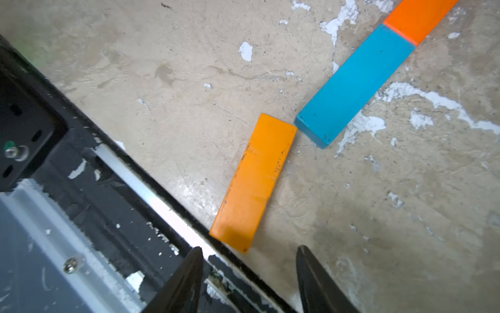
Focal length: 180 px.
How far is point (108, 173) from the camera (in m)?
0.149
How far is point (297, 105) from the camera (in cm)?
14.0
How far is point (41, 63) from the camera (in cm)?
17.5
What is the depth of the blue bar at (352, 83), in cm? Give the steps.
Actual span ≈ 2.9 cm
Edges: (338, 70), (369, 99)
Span in pixels = √((369 − 338)² + (99 − 70)²) = 42 px
Depth = focal length × actual span ÷ span in pixels = 180 × 2.9 ÷ 42 = 12.4 cm
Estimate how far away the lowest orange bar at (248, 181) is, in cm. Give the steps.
Actual span ≈ 2.8 cm
Edges: (234, 175), (272, 191)
Span in pixels = √((272 − 234)² + (191 − 175)²) = 41 px
Depth = focal length × actual span ÷ span in pixels = 180 × 2.8 ÷ 41 = 12.3 cm
